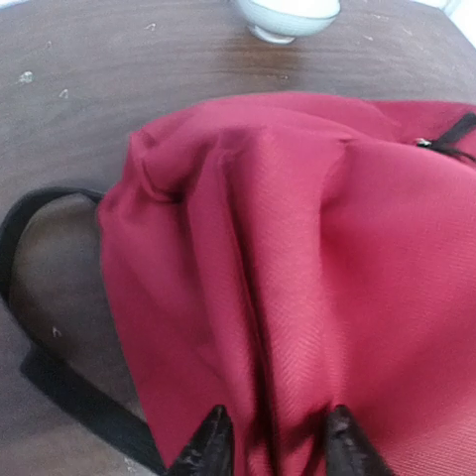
To bring the black strap at <71, 392> to the red bag at <443, 247>, should the robot move it toward the left or the right side of the image?
Right.
Image-space vertical direction of the black strap at <71, 392> relative to the red bag at <443, 247>: up or down?
Down.
Which way does the red bag at <443, 247> need to move relative to the camera to reach the black strap at <71, 392>, farther or closer?
Farther.
